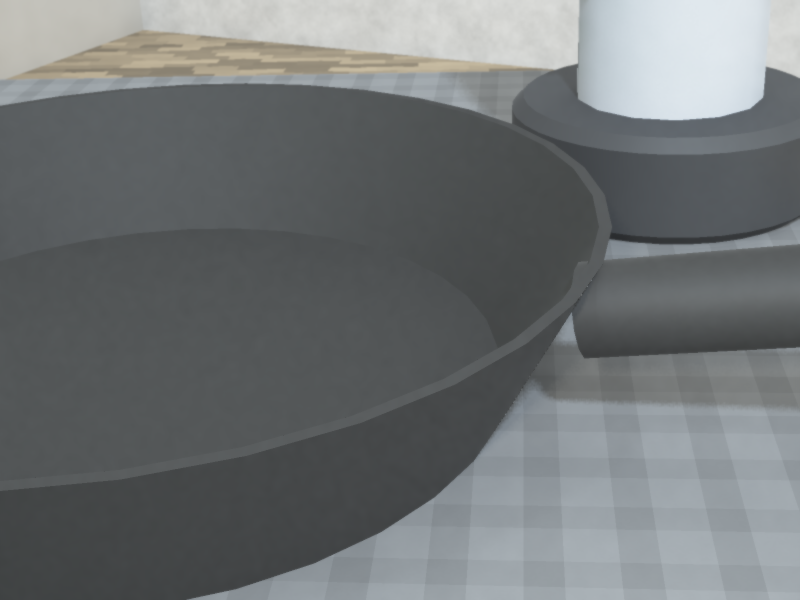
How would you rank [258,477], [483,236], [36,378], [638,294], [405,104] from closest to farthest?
[258,477] → [638,294] → [36,378] → [483,236] → [405,104]

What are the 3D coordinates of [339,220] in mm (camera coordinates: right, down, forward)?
(-19, -25, 402)

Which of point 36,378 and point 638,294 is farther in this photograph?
point 36,378

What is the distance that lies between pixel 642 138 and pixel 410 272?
0.269ft

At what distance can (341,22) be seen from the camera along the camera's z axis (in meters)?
3.524

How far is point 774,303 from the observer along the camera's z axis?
0.256 meters

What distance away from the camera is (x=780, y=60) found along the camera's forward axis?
2986mm

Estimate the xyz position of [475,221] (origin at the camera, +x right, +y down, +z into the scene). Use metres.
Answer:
(0.022, -0.023, 0.365)

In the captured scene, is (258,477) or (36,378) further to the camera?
(36,378)

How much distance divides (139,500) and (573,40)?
3120 millimetres

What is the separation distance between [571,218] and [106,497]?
0.153 m

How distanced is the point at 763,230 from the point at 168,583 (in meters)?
0.235

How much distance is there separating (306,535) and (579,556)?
0.056 m

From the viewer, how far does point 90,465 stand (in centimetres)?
28.6

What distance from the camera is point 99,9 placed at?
145.15 inches

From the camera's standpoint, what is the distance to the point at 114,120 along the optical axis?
415 mm

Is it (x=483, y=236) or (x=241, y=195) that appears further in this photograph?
(x=241, y=195)

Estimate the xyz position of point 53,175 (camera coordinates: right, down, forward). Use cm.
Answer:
(-11.2, -4.0, 40.8)

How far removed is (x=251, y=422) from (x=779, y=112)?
20.5cm

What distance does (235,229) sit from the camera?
412 millimetres

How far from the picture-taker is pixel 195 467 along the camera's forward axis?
0.686 ft

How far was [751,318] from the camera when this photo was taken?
0.258 metres

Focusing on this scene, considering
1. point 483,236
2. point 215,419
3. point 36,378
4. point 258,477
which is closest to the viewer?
point 258,477
